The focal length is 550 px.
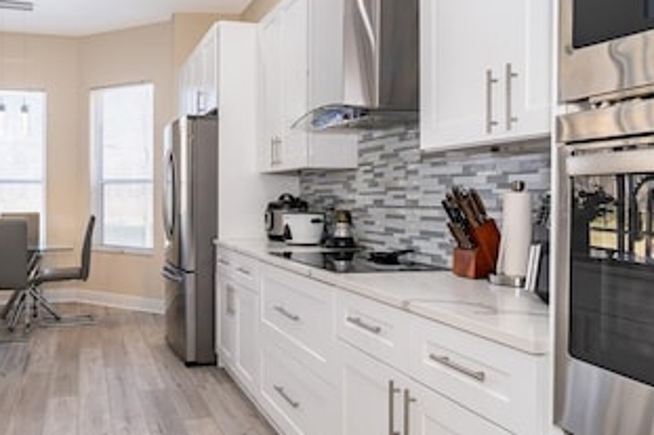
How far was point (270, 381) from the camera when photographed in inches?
110

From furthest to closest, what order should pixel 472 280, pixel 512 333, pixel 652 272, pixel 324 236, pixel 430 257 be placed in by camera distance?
pixel 324 236, pixel 430 257, pixel 472 280, pixel 512 333, pixel 652 272

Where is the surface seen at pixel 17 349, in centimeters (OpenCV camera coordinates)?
(-241, 104, 393)

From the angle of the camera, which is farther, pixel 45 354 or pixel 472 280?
pixel 45 354

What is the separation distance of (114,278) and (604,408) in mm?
5288

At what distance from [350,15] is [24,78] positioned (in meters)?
4.56

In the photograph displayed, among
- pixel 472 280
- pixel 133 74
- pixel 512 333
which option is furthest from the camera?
pixel 133 74

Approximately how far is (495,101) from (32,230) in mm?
4943

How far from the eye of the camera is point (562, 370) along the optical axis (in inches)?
46.8

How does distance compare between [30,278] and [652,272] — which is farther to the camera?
[30,278]

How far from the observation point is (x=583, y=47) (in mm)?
1148

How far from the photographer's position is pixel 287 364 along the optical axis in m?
2.56

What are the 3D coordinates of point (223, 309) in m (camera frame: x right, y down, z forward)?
(-0.71, 0.61, 3.61)

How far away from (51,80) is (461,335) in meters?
5.53

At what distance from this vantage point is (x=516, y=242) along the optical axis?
1869 mm

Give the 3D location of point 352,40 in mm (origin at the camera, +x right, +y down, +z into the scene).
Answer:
(82, -747, 2358)

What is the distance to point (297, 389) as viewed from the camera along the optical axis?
8.01 feet

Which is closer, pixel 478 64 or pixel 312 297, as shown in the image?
pixel 478 64

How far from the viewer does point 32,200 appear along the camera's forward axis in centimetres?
553

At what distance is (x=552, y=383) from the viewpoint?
4.01ft

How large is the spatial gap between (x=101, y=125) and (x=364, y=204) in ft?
12.2

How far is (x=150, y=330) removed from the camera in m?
4.73

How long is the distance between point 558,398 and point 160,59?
5.05 metres
